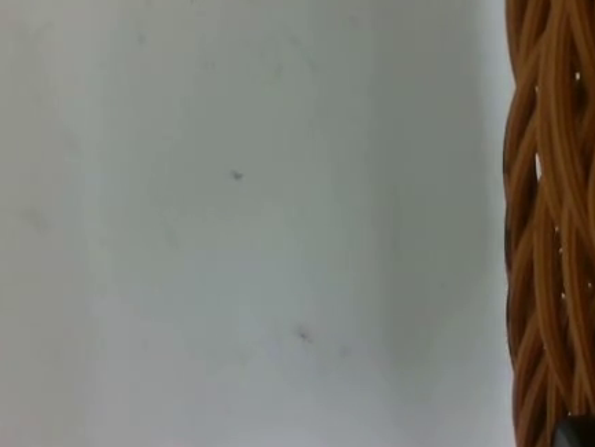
<question>Tell me if the spot at x=478, y=189 is beyond 20 centimetres from the camera. Yes or no?</question>
<answer>Yes</answer>
<question>Which is closer: the spot at x=194, y=395, the spot at x=487, y=438?</question>
<answer>The spot at x=194, y=395</answer>
<question>What distance separates the spot at x=444, y=161 from the camera? Answer in cm.</question>
<answer>31.9 centimetres</answer>
<question>Depth of the spot at x=371, y=281 from the viewer? Answer in cm.</question>
<answer>30.4 centimetres</answer>
<question>Please tell me the depth of the spot at x=15, y=348 as seen from the camera. Answer in cm.</question>
<answer>24.5 centimetres</answer>
